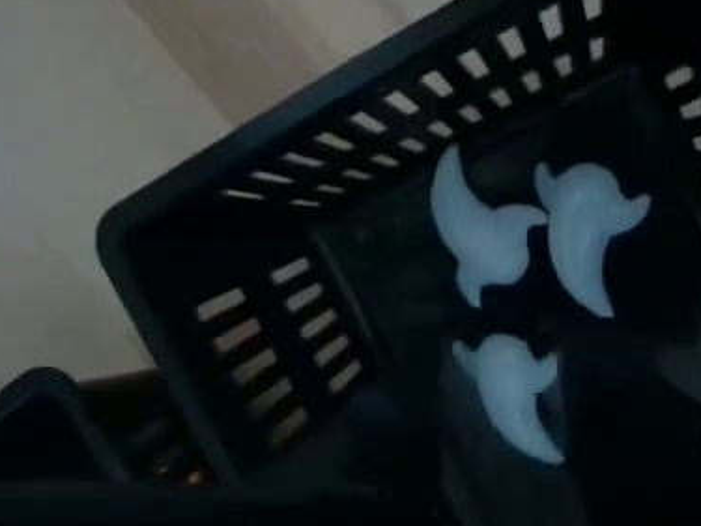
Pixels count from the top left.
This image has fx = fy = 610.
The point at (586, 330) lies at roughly 5.3 inches from the camera.
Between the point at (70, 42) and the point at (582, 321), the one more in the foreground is the point at (582, 321).
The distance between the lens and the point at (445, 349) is 5.8 inches.
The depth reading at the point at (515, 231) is 5.1 inches.
